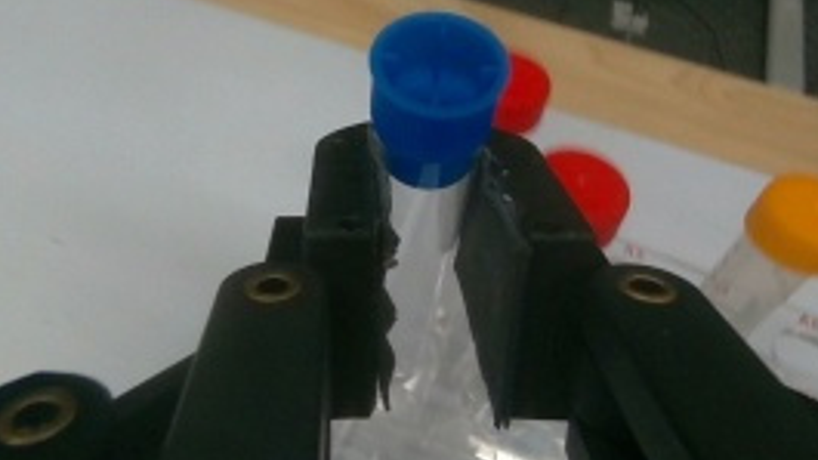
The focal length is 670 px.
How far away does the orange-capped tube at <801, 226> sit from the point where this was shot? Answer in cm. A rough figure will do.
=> 14 cm.
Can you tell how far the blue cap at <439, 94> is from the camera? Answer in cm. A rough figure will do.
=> 7 cm.
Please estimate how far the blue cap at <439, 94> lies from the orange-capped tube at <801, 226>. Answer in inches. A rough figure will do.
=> 5 in.
